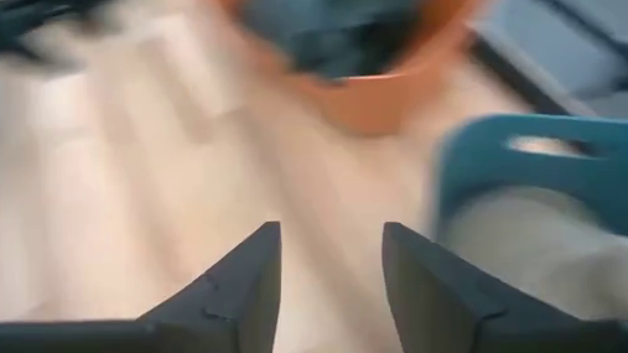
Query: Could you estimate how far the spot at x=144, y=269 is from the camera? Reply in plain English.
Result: The camera sees the spot at x=144, y=269 at a depth of 38.9 centimeters.
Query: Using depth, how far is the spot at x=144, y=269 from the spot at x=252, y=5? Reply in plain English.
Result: The estimated distance from the spot at x=252, y=5 to the spot at x=144, y=269 is 29.1 centimeters.
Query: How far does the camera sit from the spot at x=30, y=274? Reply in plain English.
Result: From the look of it, the spot at x=30, y=274 is 40.0 centimeters from the camera.
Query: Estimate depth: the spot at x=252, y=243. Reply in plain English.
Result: From where the picture was taken, the spot at x=252, y=243 is about 8.9 centimeters away.
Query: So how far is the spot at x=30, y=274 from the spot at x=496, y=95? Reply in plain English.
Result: The estimated distance from the spot at x=496, y=95 to the spot at x=30, y=274 is 52.2 centimeters.
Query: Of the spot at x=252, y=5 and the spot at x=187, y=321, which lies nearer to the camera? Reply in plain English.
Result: Between the spot at x=252, y=5 and the spot at x=187, y=321, the lens is nearest to the spot at x=187, y=321.
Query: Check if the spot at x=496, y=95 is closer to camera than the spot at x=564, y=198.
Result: nope
